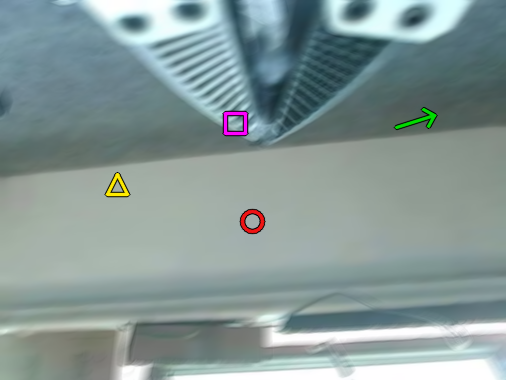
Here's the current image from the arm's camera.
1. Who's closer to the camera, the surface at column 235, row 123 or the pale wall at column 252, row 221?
The surface at column 235, row 123
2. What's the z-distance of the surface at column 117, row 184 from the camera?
Around 604mm
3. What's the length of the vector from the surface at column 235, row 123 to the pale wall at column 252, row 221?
Around 431mm
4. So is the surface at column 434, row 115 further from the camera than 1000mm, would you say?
Nope
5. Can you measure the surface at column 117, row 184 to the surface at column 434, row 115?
Around 510mm
